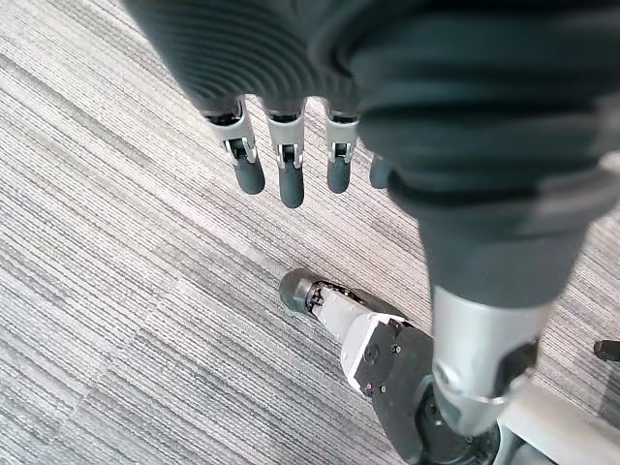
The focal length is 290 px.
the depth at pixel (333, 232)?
506 mm.
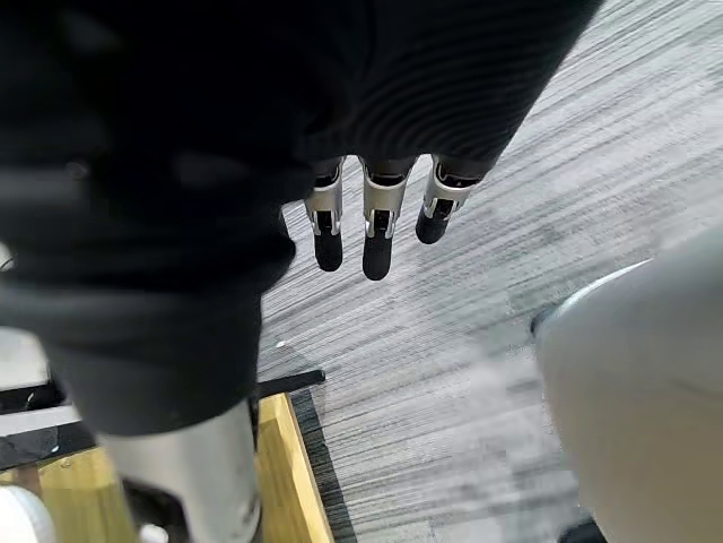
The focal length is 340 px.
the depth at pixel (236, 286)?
54 mm.
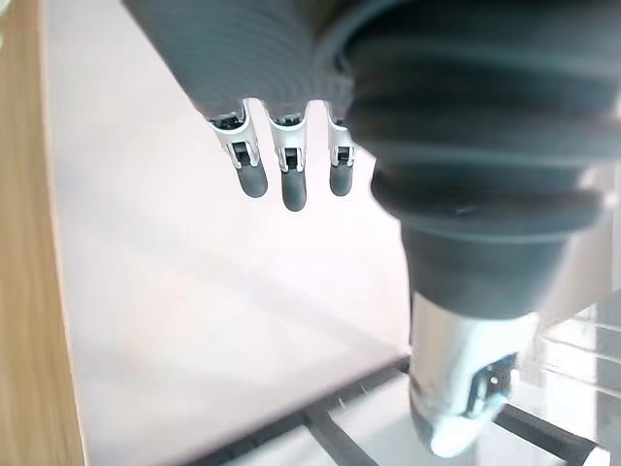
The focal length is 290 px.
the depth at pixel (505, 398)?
69 mm.
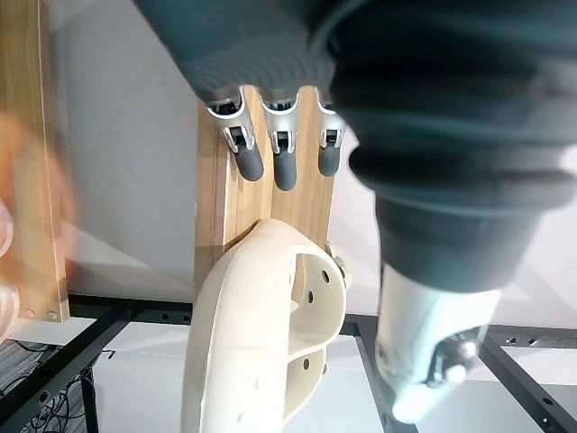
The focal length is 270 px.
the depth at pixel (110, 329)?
351 mm.
